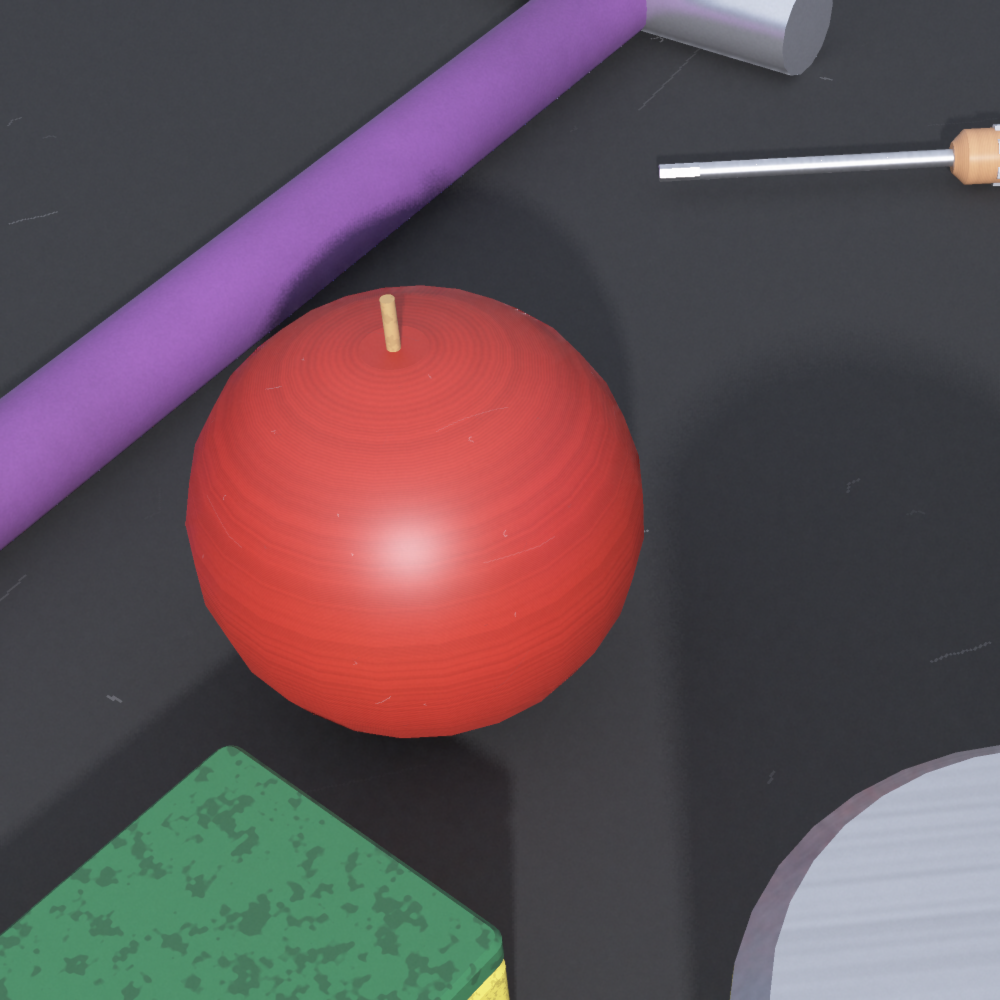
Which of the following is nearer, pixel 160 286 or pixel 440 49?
pixel 160 286

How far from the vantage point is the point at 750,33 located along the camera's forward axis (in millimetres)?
499

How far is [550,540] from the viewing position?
1.012 feet

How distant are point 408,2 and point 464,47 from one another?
3.3cm

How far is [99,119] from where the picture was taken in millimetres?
519

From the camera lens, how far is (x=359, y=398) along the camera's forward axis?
1.012ft

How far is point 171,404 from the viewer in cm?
41.3

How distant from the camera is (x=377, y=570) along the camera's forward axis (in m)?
0.30

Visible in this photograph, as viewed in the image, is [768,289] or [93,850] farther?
[768,289]

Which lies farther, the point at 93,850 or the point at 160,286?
the point at 160,286

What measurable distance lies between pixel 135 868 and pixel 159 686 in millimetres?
77

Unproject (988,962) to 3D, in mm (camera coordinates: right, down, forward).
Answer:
(48, 45, 185)

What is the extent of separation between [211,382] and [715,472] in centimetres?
11.9

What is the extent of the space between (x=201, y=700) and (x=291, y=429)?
7.7cm

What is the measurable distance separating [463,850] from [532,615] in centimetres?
5.0

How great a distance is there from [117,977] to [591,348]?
0.20m

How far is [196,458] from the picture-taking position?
33.0 centimetres

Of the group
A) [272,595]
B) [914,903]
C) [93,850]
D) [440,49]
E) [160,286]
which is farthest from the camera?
[440,49]

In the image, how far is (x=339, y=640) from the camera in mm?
308

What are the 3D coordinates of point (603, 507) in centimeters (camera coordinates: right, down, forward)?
(1.7, 0.1, 31.6)

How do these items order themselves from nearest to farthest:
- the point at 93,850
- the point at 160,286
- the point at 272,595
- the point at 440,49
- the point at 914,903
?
the point at 914,903 < the point at 272,595 < the point at 93,850 < the point at 160,286 < the point at 440,49

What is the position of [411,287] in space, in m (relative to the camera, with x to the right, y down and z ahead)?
(-0.016, -0.038, 0.338)

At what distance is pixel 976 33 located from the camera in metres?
0.52
